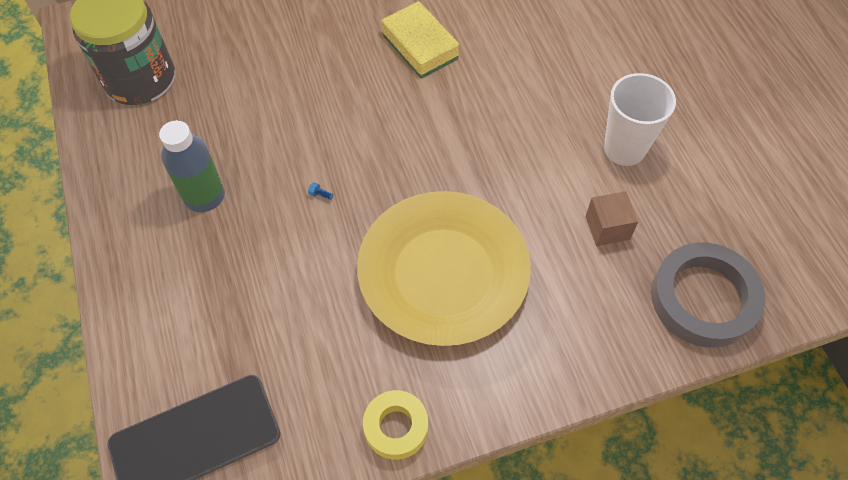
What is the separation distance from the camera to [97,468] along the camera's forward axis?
1426 millimetres

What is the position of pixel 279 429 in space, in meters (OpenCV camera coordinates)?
(-0.140, 0.184, 0.760)

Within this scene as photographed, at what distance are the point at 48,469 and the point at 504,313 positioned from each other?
1.045 metres

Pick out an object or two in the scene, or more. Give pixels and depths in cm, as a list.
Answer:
- jar [123, 48]: 87.6 cm
- phone [197, 435]: 75.4 cm

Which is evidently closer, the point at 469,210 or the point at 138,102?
the point at 469,210

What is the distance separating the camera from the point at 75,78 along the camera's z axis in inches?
38.74

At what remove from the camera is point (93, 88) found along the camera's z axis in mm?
976

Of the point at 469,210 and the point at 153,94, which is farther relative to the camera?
the point at 153,94

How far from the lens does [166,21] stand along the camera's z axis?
1.030 meters

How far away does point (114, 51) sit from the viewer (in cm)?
87.5

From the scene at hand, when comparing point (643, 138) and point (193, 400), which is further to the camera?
point (643, 138)

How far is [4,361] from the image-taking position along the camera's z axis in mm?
1528

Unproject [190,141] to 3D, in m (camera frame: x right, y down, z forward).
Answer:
(-0.239, -0.101, 0.802)

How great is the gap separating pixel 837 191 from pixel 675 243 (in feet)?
0.674

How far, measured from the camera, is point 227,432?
75.5 cm

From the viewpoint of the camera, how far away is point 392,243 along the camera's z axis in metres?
0.853

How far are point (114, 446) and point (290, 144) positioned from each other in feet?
1.265

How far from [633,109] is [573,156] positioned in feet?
0.281
